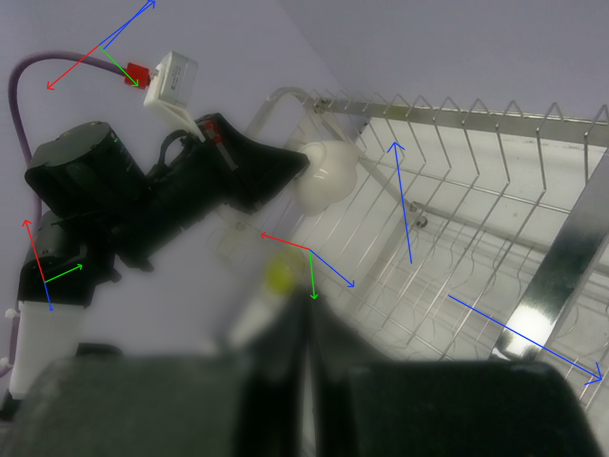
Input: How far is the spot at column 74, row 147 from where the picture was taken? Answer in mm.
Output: 273 mm from the camera.
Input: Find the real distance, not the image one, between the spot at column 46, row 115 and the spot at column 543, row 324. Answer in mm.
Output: Looks like 748 mm.
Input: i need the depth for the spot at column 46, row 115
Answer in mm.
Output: Close to 617 mm.
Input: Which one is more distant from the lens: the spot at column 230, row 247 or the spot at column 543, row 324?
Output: That would be the spot at column 230, row 247.
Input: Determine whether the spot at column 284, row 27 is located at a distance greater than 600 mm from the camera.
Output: yes
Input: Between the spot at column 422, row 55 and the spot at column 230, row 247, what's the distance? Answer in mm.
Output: Looks like 506 mm.
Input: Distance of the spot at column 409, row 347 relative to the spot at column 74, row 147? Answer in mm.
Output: Around 567 mm, point to point.
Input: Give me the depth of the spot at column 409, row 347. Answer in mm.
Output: 643 mm from the camera.
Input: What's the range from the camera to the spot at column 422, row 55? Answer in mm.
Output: It's roughly 681 mm from the lens.
